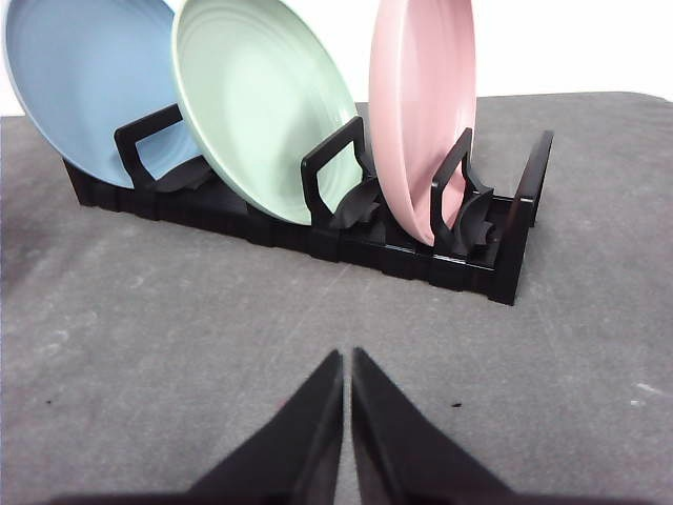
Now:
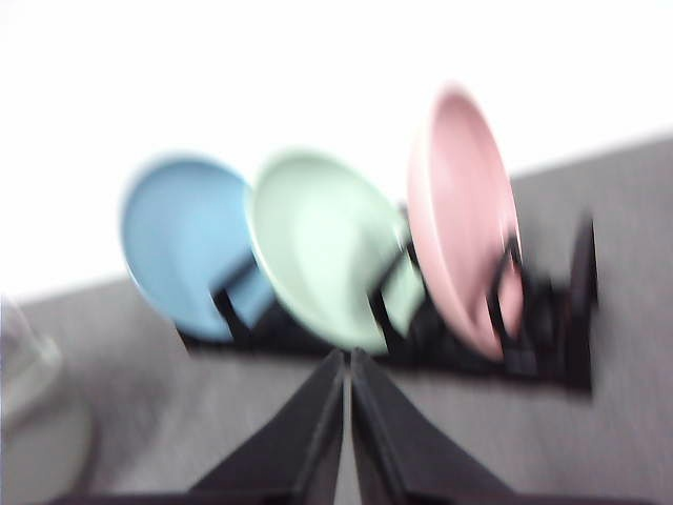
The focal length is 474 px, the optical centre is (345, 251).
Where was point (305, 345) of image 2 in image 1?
[219, 210]
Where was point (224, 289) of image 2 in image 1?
[132, 131]
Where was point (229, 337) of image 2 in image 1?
[130, 188]
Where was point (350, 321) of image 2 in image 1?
[277, 192]
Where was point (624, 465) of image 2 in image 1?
[534, 367]
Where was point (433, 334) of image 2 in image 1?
[364, 219]
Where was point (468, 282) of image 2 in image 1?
[414, 171]
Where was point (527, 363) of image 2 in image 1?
[456, 258]
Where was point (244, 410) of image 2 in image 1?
[135, 267]
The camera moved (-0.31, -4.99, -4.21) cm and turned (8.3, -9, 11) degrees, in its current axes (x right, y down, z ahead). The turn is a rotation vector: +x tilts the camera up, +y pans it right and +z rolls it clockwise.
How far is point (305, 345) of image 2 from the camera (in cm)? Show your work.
Same point in image 1: (219, 210)
Lens distortion: small
With the camera's turn undone = (219, 210) rotated by (-8.3, 9, -11) degrees = (297, 296)
Parallax in y = 296 - 345 = -49 px
Pixels from centre = 296 - 251 = 45 px
Depth = (focal length * move down - pixels from centre * move ahead) / parallax = (474 * (-4.99) - 45 * (-4.21)) / (-49) = (-2365.26 - (-189.45)) / (-49) = -2175.81 / (-49) = 44.4 cm
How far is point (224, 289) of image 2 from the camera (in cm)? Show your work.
Same point in image 1: (132, 131)
Lens distortion: small
With the camera's turn undone = (132, 131) rotated by (-8.3, 9, -11) degrees = (208, 239)
Parallax in y = 239 - 289 = -50 px
Pixels from centre = 239 - 251 = -12 px
Depth = (focal length * move down - pixels from centre * move ahead) / parallax = (474 * (-4.99) - (-12) * (-4.21)) / (-50) = (-2365.26 - 50.52) / (-50) = -2415.78 / (-50) = 48.3 cm
